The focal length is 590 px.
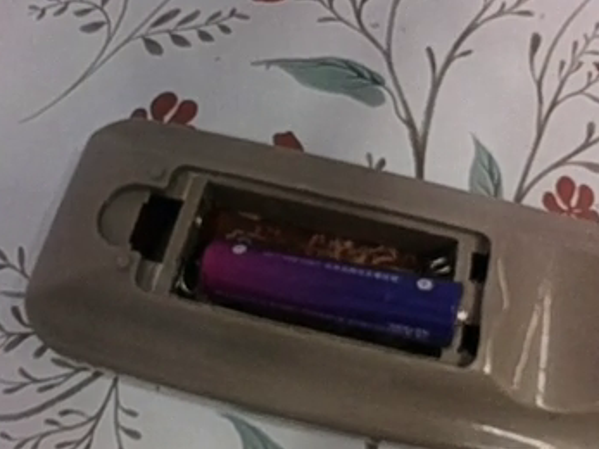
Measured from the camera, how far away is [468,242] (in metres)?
0.098

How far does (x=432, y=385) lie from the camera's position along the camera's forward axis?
3.47 inches

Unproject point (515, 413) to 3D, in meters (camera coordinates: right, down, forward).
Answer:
(0.035, 0.030, 0.087)

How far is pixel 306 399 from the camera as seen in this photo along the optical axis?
89mm

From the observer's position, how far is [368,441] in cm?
10.4

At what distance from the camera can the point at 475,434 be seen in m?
0.087

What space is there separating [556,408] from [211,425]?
61 mm

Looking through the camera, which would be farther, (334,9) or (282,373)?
(334,9)

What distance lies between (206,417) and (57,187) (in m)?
0.060

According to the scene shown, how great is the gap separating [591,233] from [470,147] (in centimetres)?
4.0

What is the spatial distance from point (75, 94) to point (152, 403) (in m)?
0.077

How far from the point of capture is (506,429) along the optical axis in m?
0.087

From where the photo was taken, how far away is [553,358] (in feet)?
0.293

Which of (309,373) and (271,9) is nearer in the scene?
(309,373)

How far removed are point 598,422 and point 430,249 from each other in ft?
0.138

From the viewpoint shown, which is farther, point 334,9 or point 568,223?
point 334,9

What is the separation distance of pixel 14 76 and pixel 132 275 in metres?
0.078

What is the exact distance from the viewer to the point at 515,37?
147mm

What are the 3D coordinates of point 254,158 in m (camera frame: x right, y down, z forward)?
(-0.008, -0.012, 0.104)

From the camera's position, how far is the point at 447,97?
0.137 m

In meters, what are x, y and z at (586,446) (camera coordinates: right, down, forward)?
(0.048, 0.037, 0.086)
